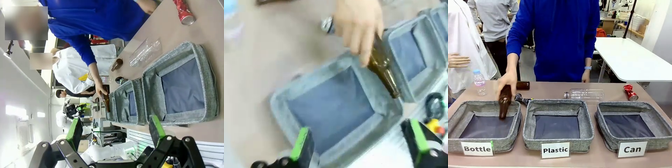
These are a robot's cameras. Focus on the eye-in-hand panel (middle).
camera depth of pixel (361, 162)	604 mm
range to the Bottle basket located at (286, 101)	389 mm
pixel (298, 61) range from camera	425 mm
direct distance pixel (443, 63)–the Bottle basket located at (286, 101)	578 mm
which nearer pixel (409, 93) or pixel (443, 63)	pixel (409, 93)
